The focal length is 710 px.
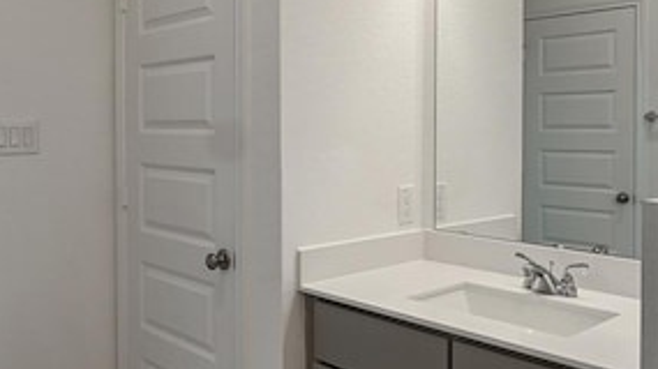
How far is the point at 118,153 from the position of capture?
8.51 feet

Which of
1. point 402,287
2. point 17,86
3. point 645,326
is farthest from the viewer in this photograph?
point 17,86

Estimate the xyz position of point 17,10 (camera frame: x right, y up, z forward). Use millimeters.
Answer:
(-1043, 580, 2366)

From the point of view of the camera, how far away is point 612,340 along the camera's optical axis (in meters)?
1.47

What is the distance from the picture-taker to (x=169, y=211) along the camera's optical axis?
234 cm

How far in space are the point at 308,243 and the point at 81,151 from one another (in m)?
1.05

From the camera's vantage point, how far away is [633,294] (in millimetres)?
1835

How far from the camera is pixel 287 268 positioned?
1.92 meters

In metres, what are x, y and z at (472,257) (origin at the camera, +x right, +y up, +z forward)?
(0.44, -0.22, 2.18)

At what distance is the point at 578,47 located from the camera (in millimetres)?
1995

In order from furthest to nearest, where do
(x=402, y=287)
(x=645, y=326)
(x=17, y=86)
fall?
(x=17, y=86), (x=402, y=287), (x=645, y=326)

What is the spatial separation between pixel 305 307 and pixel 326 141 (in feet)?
1.55

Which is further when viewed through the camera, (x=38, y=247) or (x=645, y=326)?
(x=38, y=247)

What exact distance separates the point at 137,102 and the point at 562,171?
4.72 ft

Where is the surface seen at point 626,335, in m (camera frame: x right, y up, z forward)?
(0.62, -0.32, 1.50)

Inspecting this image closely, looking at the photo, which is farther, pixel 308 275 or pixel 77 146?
pixel 77 146

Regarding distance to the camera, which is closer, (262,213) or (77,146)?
(262,213)

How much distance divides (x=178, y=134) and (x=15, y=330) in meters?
0.89

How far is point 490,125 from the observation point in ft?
7.20

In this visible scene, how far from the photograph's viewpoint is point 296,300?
76.7 inches

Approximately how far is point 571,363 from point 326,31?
3.65 ft

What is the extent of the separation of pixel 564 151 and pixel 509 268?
37 centimetres

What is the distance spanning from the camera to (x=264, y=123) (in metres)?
1.95
